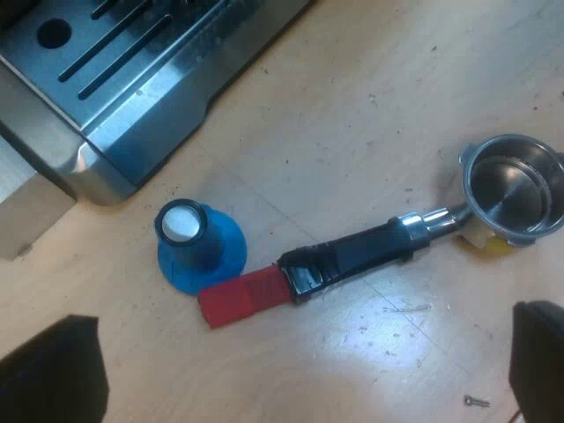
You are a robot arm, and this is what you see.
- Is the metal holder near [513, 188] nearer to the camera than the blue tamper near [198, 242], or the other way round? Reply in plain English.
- That would be the blue tamper.
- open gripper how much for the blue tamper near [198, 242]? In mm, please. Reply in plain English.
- About 48mm across.
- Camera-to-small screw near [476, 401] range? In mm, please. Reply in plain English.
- Its depth is about 290mm.
